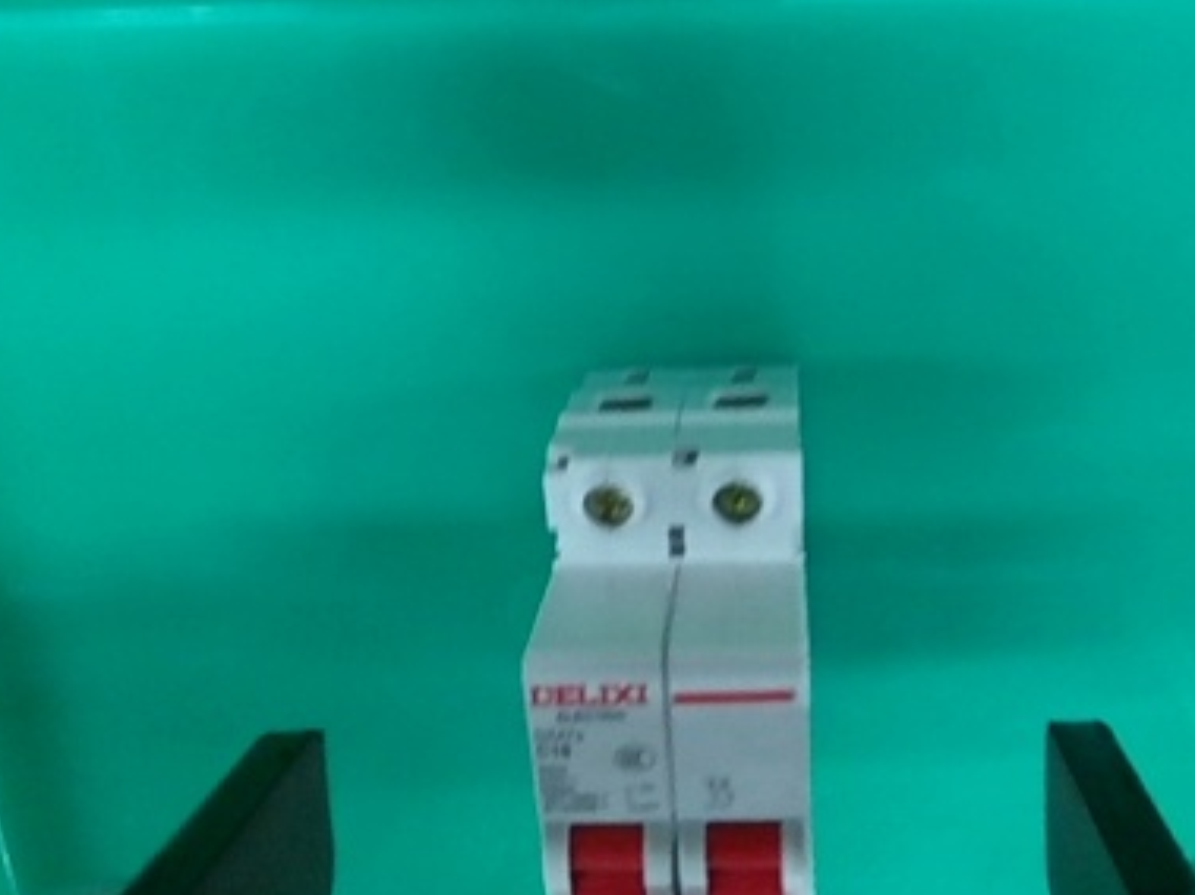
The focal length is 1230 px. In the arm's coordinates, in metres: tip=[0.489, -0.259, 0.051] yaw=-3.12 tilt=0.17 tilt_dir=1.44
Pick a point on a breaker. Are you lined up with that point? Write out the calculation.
Breaker: pixel (666, 669)
Going straight down, the gripper lands at: (687, 748)
Error right in the image ≈ -0.001 m
Error up in the image ≈ 0.019 m
Image right, in the arm's axes = (cos(yaw), sin(yaw)) = (cos(-3.12), sin(-3.12)) = (-1.000, -0.022)
Image up, in the arm's axes = (-sin(yaw), cos(yaw)) = (0.022, -1.000)
Move = error right × image right + error up × image up = -0.001 × (-1.000, -0.022) + 0.019 × (0.022, -1.000) = (0.001, -0.019) m
Goal = tip + move = (0.489, -0.259) + (0.001, -0.019) = (0.490, -0.278) m
Distance to move = √(0.001² + (-0.019)²) = 0.019 m
Lined up (within 0.02 m)? 0.019 < 0.02, so yes
